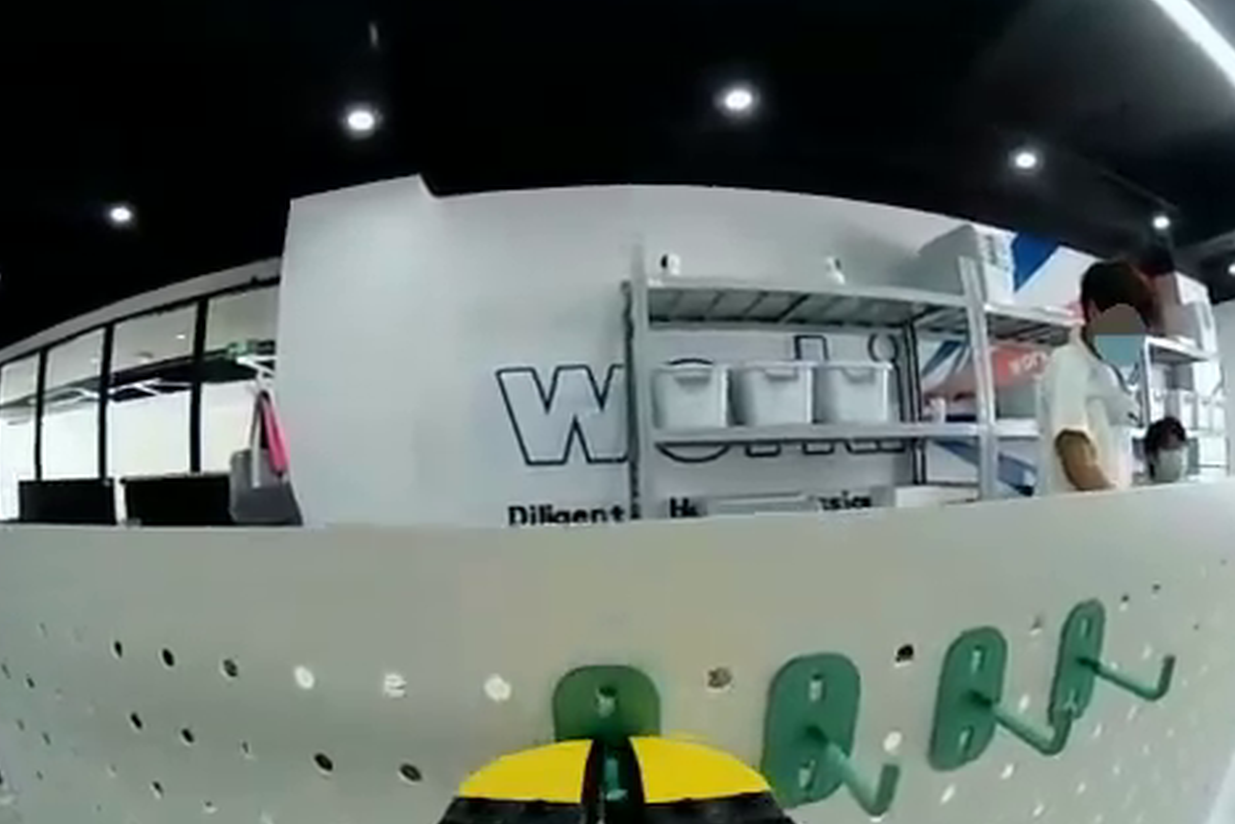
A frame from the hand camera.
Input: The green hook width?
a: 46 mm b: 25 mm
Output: b
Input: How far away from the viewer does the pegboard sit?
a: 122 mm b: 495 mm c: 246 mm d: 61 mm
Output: a
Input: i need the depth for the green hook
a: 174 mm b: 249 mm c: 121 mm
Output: c
